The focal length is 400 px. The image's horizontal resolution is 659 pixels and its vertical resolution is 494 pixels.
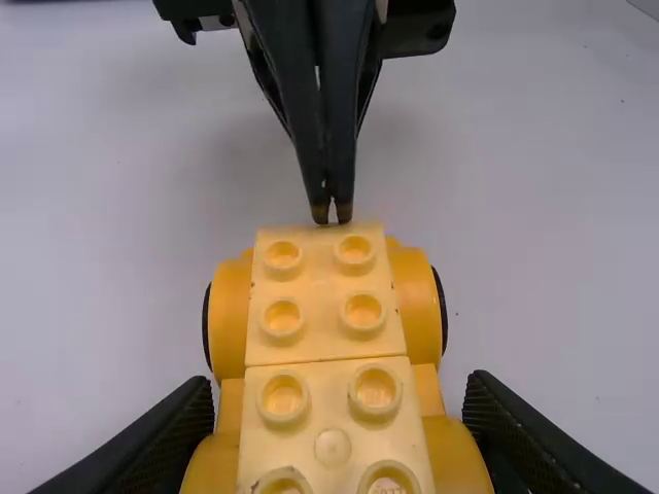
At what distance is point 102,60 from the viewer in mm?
255

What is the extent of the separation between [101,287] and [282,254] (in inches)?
3.27

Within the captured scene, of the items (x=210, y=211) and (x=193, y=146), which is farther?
(x=193, y=146)

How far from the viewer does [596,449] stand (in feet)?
0.336

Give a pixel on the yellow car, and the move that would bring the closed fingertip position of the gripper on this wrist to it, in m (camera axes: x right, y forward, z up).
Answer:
(326,340), offset (-0.003, -0.015, 0.017)

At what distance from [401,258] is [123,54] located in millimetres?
259

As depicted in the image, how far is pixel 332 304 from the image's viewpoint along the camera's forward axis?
8.5cm

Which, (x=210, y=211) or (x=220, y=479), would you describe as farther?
(x=210, y=211)

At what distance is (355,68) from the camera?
0.290ft

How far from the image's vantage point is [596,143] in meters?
0.187

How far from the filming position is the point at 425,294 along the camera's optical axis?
96 mm

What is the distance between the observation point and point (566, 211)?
0.520ft

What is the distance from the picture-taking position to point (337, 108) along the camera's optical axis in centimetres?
8.8

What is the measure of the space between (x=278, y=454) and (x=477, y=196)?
132 millimetres

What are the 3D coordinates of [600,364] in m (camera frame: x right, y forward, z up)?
(0.077, 0.117, -0.033)

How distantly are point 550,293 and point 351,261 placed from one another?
0.269ft

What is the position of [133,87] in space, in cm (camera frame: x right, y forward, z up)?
(-11.9, 23.1, 9.5)

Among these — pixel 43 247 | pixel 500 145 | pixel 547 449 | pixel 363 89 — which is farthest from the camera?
pixel 500 145
